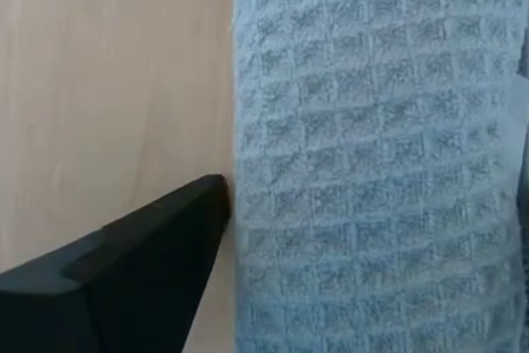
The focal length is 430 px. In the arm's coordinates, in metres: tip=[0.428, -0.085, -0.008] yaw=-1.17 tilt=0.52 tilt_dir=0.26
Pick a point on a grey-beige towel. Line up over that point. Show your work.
Grey-beige towel: at (378, 129)
Going straight down, the gripper lands at: (371, 200)
Error right in the image: about -0.002 m
Error up in the image: about 0.015 m
Image right, in the arm's axes = (cos(yaw), sin(yaw)) = (cos(-1.17), sin(-1.17)) = (0.390, -0.921)
Image up, in the arm's axes = (-sin(yaw), cos(yaw)) = (0.921, 0.390)
Move = error right * image right + error up * image up = -0.002 * (0.390, -0.921) + 0.015 * (0.921, 0.390) = (0.013, 0.008) m
Goal = tip + move = (0.428, -0.085) + (0.013, 0.008) = (0.441, -0.077) m
Distance to move = sqrt(0.013^2 + 0.008^2) = 0.015 m
Already lined up (within 0.02 m)? 0.015 < 0.02, so yes
